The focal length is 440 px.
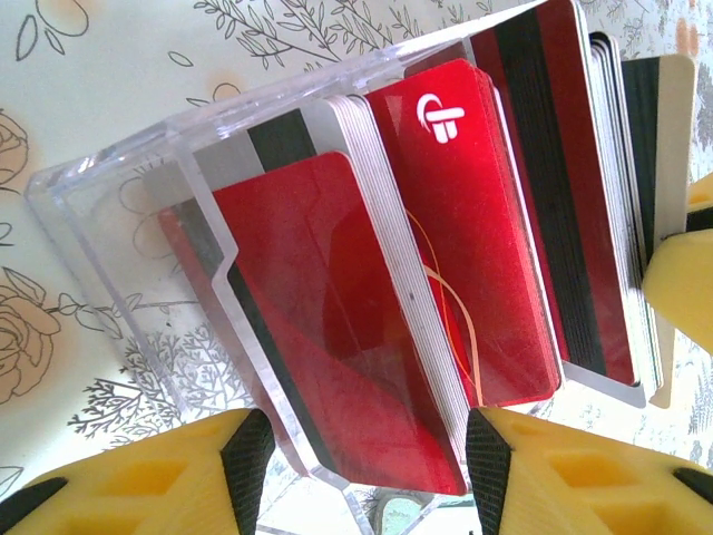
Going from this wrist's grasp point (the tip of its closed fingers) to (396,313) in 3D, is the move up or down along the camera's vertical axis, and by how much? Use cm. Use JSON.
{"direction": "up", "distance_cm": 2.5}

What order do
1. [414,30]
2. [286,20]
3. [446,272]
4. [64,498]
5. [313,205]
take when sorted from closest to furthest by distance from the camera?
[64,498] → [313,205] → [446,272] → [286,20] → [414,30]

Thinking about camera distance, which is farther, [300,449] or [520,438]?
[300,449]

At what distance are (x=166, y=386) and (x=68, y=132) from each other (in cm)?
6.5

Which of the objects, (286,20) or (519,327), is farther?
(286,20)

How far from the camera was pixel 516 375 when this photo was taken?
109 mm

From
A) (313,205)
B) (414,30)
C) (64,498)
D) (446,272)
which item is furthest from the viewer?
(414,30)

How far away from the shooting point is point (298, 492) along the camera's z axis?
0.455ft

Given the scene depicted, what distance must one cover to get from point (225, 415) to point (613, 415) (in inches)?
12.64

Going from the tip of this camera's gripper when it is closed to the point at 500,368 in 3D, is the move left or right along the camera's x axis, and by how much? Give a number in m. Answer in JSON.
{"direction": "right", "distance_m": 0.034}

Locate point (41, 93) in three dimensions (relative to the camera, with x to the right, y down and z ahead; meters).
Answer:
(-0.069, -0.038, 0.093)

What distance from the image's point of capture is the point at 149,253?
0.108 metres

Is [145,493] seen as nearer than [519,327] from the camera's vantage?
Yes

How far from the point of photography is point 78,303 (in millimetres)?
99

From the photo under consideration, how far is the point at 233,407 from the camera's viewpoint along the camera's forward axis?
0.123 m

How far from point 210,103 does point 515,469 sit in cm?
11.1

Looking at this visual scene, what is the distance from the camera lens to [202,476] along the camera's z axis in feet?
0.206

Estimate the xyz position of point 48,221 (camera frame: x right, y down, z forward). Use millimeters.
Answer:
(-69, -10, 94)

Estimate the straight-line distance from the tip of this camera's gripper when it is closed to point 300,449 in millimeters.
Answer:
21

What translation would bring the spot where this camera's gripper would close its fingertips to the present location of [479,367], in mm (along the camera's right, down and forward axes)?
(28, -9, 16)

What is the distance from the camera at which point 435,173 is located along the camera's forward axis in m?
0.095

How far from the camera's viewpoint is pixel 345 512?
0.152m

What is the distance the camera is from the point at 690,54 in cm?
41.7

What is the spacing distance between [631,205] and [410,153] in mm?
52

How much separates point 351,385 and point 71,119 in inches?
3.39

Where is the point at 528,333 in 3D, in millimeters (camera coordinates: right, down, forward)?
(41, 16, 105)

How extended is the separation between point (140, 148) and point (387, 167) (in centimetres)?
6.3
